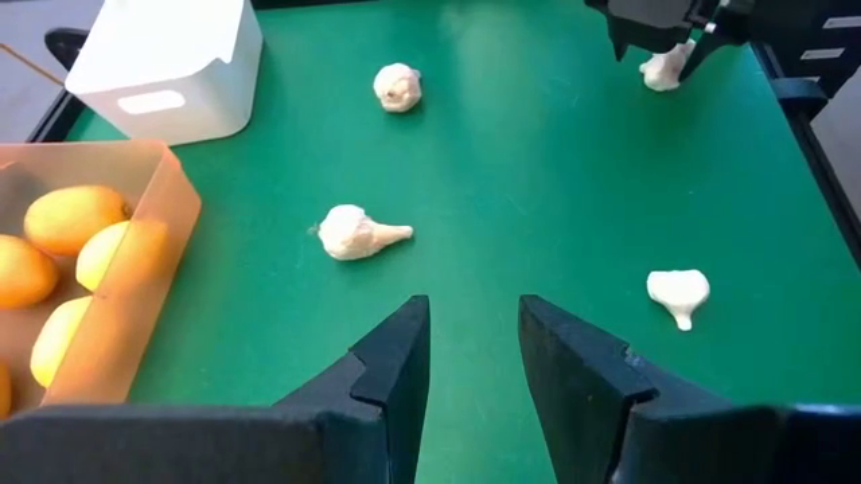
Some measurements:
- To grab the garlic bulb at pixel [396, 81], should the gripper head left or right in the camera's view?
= left
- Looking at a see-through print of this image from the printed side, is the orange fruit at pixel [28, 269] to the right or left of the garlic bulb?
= left
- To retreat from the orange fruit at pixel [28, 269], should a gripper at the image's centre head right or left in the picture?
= right
